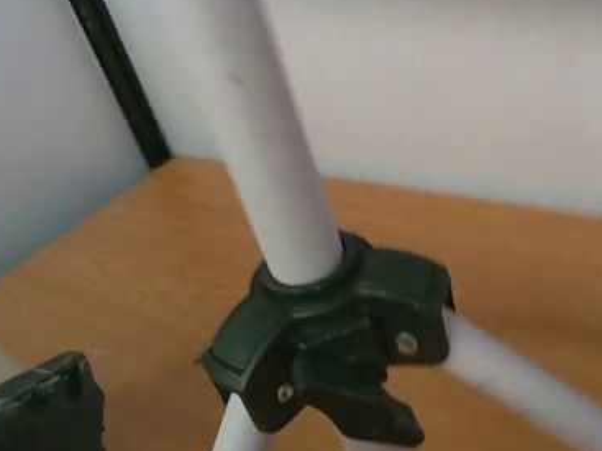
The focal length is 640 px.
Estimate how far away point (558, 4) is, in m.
0.478
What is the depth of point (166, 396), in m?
0.475
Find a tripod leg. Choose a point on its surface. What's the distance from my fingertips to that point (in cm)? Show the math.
Where the fingertips would meet: at (407, 387), depth ≈ 9.6 cm
Tripod leg: at (481, 361), depth ≈ 15.8 cm
Ahead = object depth - fingertip depth = 15.8 - 9.6 = 6.2 cm
Right of the fingertips ≈ 1.9 cm
Down from the fingertips ≈ 1.5 cm
Distance = sqrt(ahead^2 + right^2 + down^2) = sqrt(6.2^2 + 1.9^2 + 1.5^2) = 6.7 cm
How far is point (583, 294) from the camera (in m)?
0.472
